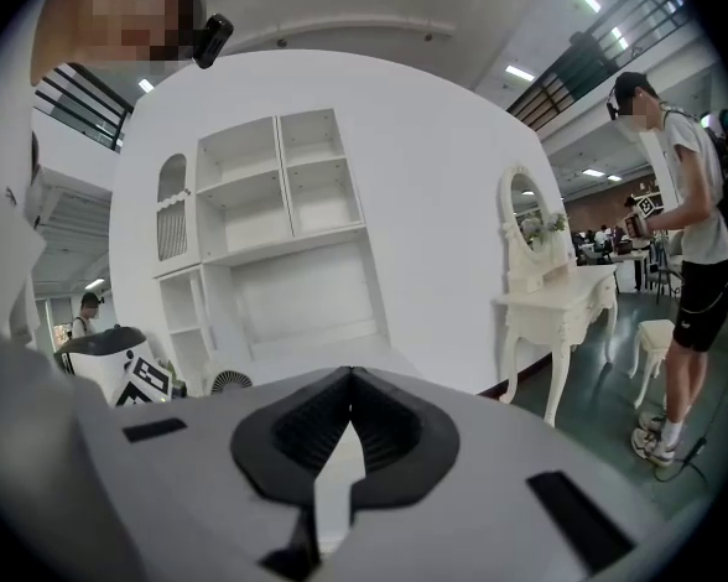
Order pixel column 438, row 372 and pixel column 362, row 211 by distance to the camera: which is closest?
Pixel column 362, row 211 is closer.

Camera distance of pixel column 343, row 178?
Around 0.817 m.

Tell me the depth offset from pixel column 279, row 204 to pixel column 499, row 251.
Approximately 0.213 m.

Give the depth of pixel column 477, row 222 relative to the camera.
Depth: 1.026 m.

What is the distance between the camera and pixel column 515, row 343?
0.949 m.

